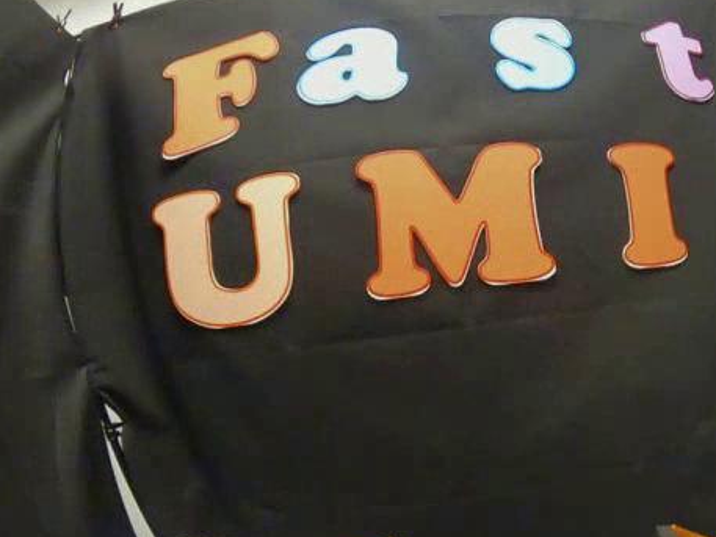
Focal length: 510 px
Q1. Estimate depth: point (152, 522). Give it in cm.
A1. roughly 108.6 cm

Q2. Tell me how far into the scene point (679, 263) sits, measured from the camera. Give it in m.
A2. roughly 0.954 m

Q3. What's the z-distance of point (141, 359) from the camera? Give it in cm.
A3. roughly 111.4 cm

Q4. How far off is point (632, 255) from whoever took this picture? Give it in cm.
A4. roughly 96.7 cm

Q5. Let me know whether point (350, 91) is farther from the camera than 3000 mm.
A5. no

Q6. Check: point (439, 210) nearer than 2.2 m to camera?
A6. yes

